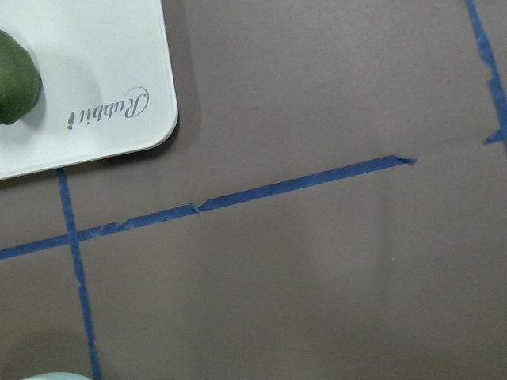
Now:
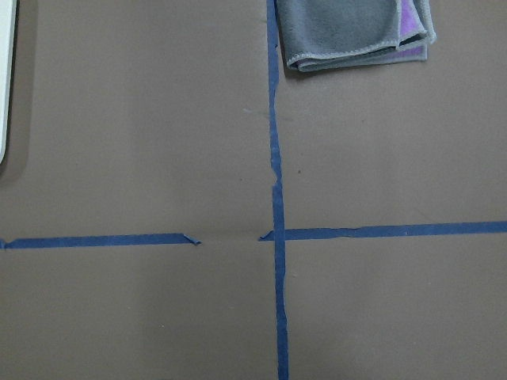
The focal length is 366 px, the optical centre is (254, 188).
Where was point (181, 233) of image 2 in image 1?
[392, 155]
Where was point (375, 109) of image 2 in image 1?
out of view
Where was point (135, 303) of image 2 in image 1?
[356, 241]
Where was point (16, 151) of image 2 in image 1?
[186, 109]
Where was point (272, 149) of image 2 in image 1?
[478, 39]
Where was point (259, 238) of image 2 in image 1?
[485, 141]
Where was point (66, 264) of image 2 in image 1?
[268, 214]
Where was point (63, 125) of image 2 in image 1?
[231, 70]
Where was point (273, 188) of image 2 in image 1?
[489, 82]
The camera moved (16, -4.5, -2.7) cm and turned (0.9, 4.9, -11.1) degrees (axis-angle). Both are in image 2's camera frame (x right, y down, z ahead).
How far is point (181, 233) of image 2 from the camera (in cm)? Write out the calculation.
Match in image 1: (392, 155)
Lens distortion: small
With the camera's turn undone = (392, 155) rotated by (-0.9, -4.9, 11.1) degrees = (360, 185)
Disparity in x = 360 − 181 = 179 px
Pixels from centre = 360 − 254 = 106 px
Depth = (focal length × move right − pixels from centre × move ahead) ÷ disparity = (366 × 16 − 106 × (-2.7)) ÷ 179 = (5856 − (-286.2)) ÷ 179 = 6142.2 ÷ 179 = 34.3 cm
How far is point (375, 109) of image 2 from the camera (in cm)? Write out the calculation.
Match in image 1: out of view, so can't triangulate
Estimated depth ≈ 33.8 cm
